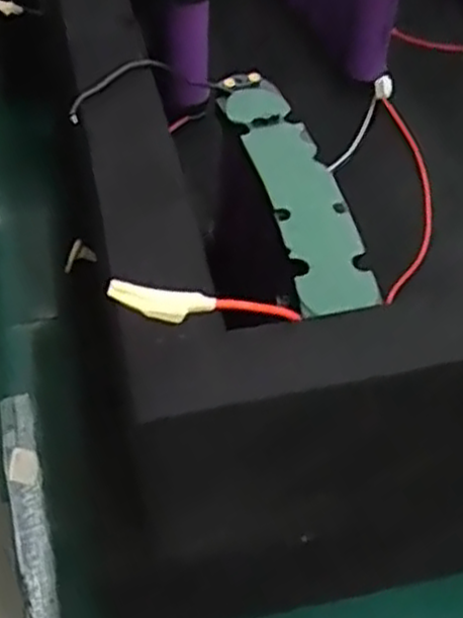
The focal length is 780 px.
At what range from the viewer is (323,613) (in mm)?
369

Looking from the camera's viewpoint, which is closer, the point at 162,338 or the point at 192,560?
the point at 162,338

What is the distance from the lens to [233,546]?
10.39 inches

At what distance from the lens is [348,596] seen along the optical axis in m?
0.360

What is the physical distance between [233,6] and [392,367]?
1.094 ft

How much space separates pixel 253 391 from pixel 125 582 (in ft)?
0.425

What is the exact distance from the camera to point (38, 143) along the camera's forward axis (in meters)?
0.510

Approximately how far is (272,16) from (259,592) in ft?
1.001

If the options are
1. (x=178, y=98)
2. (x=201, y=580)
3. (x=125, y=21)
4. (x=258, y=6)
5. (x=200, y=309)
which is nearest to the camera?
(x=200, y=309)

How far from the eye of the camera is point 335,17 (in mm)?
386

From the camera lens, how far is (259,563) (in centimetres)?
28.8

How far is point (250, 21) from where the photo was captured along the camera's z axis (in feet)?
1.472

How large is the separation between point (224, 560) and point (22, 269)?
0.247m

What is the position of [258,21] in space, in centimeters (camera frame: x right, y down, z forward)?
(1.6, -16.8, 44.5)

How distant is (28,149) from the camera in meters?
0.514

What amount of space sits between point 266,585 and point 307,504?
0.090 m

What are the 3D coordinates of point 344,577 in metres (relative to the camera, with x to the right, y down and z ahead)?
(0.047, 0.111, 0.336)

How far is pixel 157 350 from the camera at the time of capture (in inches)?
7.19

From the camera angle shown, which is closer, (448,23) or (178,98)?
(178,98)

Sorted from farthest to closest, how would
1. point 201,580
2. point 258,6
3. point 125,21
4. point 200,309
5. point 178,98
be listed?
point 258,6
point 178,98
point 201,580
point 125,21
point 200,309

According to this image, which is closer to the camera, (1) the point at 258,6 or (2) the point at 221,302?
(2) the point at 221,302

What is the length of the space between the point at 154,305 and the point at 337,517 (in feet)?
0.414

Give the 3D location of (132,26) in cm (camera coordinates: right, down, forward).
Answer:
(-3.5, -10.0, 26.8)
